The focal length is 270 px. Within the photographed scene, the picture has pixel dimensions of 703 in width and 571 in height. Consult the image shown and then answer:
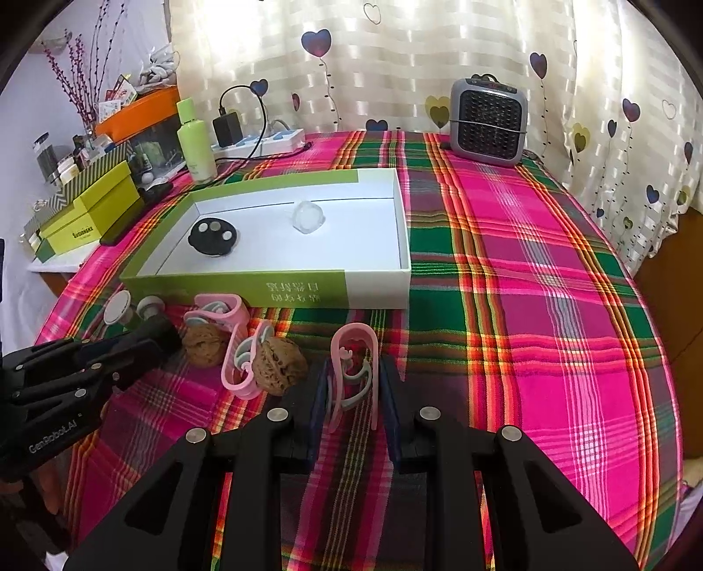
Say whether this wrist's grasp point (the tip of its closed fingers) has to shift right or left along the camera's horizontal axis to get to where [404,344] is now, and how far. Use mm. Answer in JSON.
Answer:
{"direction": "right", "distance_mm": 31}

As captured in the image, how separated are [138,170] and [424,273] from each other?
0.71m

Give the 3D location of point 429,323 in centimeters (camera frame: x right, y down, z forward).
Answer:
(5.0, 1.8, 16.4)

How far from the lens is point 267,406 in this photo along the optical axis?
0.453 ft

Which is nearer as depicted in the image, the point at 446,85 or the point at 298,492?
the point at 298,492

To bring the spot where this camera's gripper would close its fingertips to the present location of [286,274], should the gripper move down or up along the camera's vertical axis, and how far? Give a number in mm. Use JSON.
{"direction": "up", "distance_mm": 48}

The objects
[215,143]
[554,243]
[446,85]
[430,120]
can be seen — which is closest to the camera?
[554,243]

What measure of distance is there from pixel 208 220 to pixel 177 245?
2.31 inches

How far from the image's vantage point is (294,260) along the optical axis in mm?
216

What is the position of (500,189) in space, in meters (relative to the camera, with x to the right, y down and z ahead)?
(0.190, -0.133, 0.284)

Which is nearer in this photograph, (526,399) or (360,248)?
(526,399)

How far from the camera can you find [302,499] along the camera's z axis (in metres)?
0.10

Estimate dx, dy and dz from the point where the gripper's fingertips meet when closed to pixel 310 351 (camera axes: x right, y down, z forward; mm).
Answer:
(-24, -2, 30)

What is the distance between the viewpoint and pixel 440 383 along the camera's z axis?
13.7 centimetres

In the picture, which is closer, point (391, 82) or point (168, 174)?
point (391, 82)

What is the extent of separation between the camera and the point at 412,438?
0.07 m

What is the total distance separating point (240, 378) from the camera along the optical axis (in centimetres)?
14.8

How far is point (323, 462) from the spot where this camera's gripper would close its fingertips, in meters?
0.05

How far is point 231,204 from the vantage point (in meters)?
0.28

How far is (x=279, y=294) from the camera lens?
172 mm

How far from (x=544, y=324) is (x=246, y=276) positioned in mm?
202

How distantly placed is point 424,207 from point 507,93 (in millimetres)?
238

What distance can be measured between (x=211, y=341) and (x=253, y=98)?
61.4 cm

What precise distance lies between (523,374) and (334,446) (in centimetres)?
11.5

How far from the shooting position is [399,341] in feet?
0.52

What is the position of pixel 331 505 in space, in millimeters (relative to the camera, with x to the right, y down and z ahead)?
(-9, 100, 99)

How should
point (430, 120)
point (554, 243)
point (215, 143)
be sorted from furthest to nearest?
point (215, 143), point (430, 120), point (554, 243)
